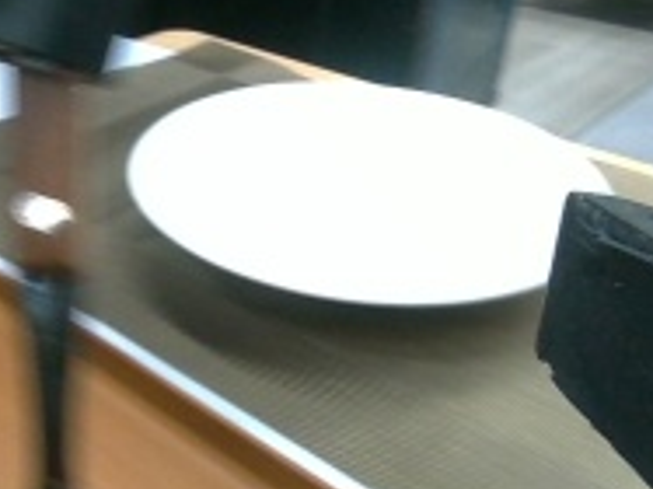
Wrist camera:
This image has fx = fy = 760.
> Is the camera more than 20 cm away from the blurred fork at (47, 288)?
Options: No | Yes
No
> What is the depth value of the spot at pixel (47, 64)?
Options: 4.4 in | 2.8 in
4.4 in
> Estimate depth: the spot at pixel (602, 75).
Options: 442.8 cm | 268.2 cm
268.2 cm
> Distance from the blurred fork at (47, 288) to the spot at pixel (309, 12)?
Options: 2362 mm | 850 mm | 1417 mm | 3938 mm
1417 mm
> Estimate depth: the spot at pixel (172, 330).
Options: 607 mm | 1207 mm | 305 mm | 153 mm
305 mm
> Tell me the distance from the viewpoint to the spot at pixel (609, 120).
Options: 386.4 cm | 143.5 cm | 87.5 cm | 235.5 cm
235.5 cm
